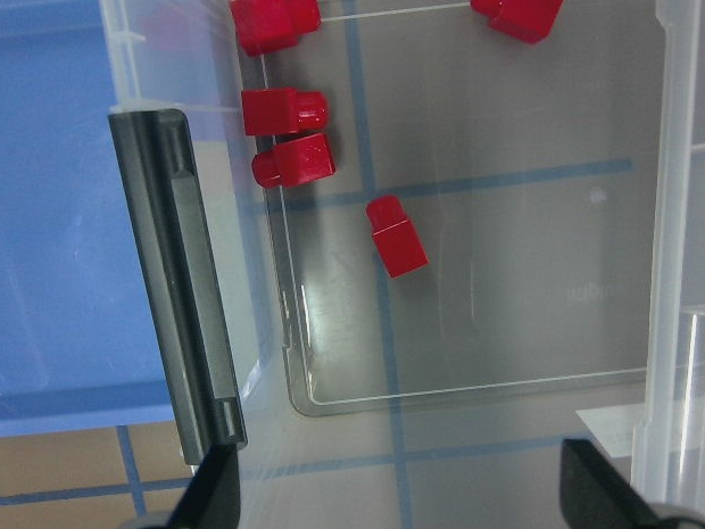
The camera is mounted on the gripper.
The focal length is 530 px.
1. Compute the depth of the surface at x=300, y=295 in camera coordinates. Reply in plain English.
It's roughly 43.8 cm from the lens.
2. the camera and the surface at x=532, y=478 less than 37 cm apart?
No.
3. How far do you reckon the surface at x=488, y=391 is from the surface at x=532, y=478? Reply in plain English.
My estimate is 9.7 cm.
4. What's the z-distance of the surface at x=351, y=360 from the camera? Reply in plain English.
I'd estimate 45.1 cm.
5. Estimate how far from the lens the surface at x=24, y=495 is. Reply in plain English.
47.9 cm.
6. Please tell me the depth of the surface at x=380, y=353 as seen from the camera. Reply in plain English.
Around 45.0 cm.
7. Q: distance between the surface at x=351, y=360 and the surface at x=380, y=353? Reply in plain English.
approx 2.5 cm
